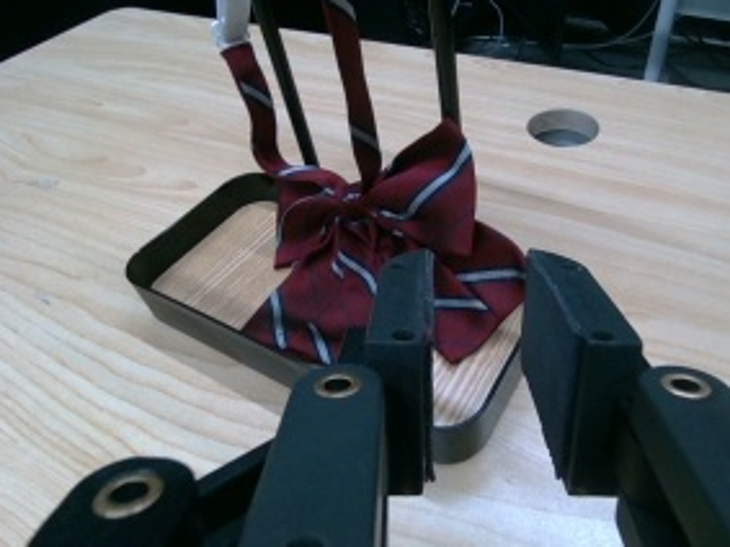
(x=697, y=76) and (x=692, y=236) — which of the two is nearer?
(x=692, y=236)

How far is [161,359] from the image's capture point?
0.947 ft

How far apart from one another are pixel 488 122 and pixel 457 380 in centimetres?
22.6

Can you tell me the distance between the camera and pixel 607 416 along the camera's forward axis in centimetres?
7.4

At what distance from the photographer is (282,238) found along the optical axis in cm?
30.6

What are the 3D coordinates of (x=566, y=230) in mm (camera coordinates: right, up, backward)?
(114, 24, -306)

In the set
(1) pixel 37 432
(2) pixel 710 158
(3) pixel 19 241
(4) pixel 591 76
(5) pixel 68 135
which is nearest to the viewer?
(1) pixel 37 432

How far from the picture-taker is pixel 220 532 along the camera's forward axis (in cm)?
6.6

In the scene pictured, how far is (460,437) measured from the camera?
0.208 m

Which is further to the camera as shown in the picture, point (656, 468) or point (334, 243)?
point (334, 243)

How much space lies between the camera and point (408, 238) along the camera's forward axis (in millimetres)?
249

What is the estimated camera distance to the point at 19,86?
555mm

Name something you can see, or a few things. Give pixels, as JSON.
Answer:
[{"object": "tray", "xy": [197, 310]}, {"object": "bow tie", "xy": [385, 246]}]

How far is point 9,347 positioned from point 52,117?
262mm

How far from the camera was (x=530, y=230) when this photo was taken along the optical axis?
31.1 centimetres

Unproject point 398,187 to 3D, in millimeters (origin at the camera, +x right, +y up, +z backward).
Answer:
(15, 37, -243)

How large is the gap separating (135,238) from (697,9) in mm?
1503

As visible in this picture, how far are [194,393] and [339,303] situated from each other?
78mm
